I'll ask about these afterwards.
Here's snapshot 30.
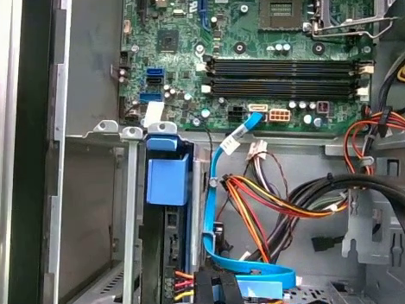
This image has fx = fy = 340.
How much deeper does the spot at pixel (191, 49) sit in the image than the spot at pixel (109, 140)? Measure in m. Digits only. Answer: 0.105
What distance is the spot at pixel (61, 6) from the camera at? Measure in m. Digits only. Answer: 0.194
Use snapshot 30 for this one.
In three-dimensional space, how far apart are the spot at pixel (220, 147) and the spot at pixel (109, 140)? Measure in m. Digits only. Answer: 0.094
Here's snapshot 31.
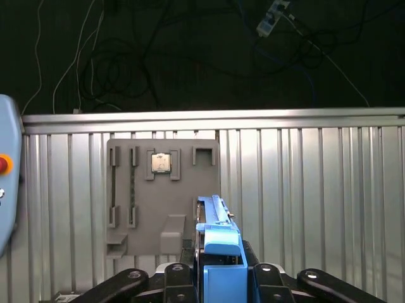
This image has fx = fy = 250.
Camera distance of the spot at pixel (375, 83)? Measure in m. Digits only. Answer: 1.358
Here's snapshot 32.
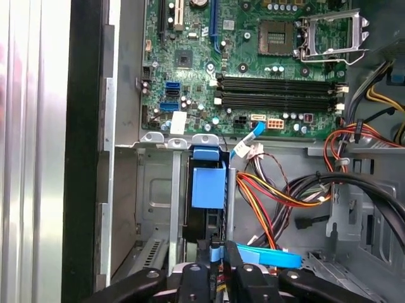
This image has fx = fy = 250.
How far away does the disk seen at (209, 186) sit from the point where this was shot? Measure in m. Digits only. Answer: 0.162
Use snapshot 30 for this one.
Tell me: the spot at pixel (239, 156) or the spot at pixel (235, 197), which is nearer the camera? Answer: spot at pixel (235, 197)
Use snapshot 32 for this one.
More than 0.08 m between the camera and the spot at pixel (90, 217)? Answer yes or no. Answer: yes
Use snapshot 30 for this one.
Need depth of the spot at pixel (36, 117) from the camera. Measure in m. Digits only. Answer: 0.188
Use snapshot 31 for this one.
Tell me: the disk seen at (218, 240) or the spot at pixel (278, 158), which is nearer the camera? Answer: disk seen at (218, 240)
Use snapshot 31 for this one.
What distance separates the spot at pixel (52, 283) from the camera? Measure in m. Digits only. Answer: 0.470
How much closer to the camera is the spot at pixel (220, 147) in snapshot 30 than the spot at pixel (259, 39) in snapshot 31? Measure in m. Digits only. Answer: 1.052
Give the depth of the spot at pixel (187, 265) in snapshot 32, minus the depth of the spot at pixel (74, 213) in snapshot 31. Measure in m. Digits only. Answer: -0.354
